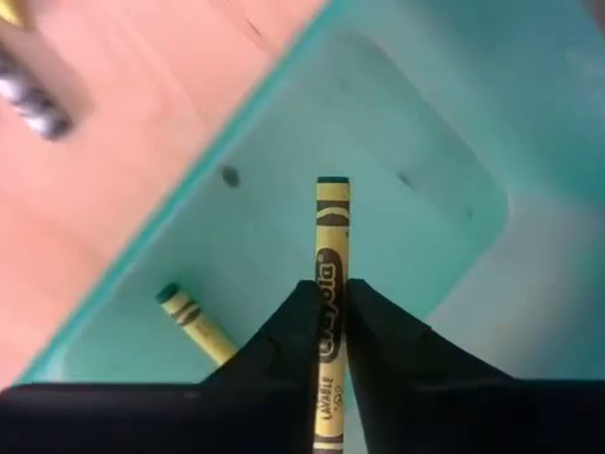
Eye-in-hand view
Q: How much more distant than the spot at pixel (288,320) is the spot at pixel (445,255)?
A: 8.9 cm
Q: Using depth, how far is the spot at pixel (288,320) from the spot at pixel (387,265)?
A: 9.3 cm
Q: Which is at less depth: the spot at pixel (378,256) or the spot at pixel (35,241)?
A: The spot at pixel (35,241)
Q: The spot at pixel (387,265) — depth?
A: 16.4 cm
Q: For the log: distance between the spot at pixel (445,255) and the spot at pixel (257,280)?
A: 7.7 cm
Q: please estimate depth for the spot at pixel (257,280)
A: 15.3 cm
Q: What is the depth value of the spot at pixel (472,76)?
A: 14.8 cm
